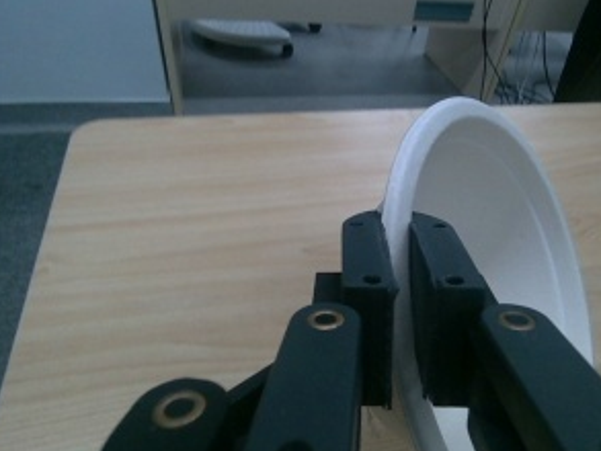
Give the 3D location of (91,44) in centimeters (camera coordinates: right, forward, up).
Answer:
(-60.1, 135.5, 52.7)

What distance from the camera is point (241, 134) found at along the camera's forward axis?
409 millimetres

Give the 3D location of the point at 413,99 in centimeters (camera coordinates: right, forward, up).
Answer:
(46.9, 179.9, 52.1)

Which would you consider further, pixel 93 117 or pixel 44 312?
pixel 93 117

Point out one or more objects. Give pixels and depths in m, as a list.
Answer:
- bowl (487, 214): 0.198 m

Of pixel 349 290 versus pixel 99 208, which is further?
pixel 99 208

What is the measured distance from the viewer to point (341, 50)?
6.980 ft

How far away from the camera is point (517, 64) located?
212.3 centimetres

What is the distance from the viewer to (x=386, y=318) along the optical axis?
3.03 inches

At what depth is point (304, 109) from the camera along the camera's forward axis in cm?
168.0

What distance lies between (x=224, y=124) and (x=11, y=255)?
0.920 meters

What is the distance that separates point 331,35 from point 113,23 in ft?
4.023

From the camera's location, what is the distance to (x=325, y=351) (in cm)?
6.3

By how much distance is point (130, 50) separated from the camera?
54.43 inches

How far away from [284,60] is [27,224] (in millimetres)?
1250

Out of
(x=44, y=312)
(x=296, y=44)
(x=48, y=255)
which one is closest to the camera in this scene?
(x=44, y=312)

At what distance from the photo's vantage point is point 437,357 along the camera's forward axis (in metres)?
0.077

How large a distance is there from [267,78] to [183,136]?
1.535 m
